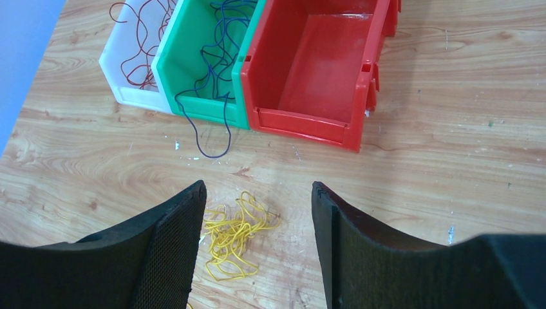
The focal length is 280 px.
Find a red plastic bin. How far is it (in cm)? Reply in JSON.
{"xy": [310, 72], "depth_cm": 32.7}
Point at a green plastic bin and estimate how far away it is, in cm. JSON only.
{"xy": [179, 67], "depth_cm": 34.2}
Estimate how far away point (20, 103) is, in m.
0.61
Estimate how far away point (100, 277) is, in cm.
5.6
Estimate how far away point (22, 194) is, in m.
0.51
